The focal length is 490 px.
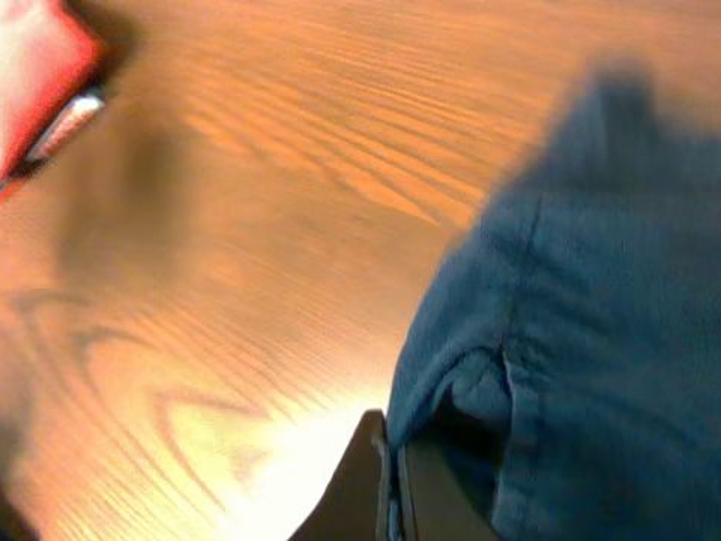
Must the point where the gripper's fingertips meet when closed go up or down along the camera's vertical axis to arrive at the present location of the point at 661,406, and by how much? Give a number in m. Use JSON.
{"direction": "down", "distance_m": 0.044}

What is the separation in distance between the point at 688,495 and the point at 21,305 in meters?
0.587

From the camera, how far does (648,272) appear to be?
28.5 centimetres

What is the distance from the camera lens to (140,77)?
52.2cm

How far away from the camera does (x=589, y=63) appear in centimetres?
33.2

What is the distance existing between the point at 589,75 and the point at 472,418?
248mm

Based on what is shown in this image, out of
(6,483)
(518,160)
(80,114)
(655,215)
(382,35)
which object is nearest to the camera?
(655,215)

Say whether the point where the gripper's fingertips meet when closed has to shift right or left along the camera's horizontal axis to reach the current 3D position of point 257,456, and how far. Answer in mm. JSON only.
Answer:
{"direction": "left", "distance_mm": 81}

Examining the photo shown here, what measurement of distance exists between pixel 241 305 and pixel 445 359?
17.6 cm

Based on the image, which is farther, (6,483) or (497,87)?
(6,483)

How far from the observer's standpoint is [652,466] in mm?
263

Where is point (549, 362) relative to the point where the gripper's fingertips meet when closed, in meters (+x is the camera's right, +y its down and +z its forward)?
(0.112, 0.023, 0.201)

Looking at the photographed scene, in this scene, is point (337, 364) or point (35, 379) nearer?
point (337, 364)

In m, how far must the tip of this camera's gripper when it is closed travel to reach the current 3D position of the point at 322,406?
0.269

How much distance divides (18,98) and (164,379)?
1.023 feet

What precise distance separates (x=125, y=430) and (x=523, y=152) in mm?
390

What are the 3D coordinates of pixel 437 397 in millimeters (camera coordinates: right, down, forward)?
(51, 83, 318)

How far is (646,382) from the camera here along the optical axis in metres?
0.274

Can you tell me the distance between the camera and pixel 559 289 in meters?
0.303

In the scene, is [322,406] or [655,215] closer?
[655,215]

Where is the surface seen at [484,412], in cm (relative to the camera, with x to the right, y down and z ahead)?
(7.8, 8.9, 30.2)

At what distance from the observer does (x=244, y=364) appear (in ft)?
1.275

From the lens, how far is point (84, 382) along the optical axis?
45.1 cm

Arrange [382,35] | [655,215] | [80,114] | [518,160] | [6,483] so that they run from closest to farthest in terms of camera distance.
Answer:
[655,215], [518,160], [382,35], [6,483], [80,114]

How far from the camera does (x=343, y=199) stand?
38.7cm

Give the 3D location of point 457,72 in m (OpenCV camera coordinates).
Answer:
(0.075, -0.153, 0.372)

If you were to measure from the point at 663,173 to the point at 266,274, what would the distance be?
0.964 feet
